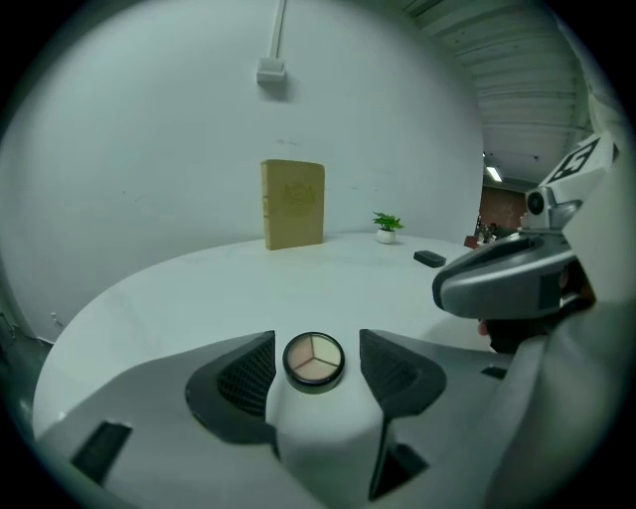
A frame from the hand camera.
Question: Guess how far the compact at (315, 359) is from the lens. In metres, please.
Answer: Estimated at 0.088 metres.

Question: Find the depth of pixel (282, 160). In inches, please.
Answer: Estimated at 12.3 inches.

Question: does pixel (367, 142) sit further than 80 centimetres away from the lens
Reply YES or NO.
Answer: NO

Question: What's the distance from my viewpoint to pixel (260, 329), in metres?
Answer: 0.153 metres from the camera.

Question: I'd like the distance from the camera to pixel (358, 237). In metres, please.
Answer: Estimated at 0.541 metres.

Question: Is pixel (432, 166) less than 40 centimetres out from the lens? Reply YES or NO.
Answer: NO

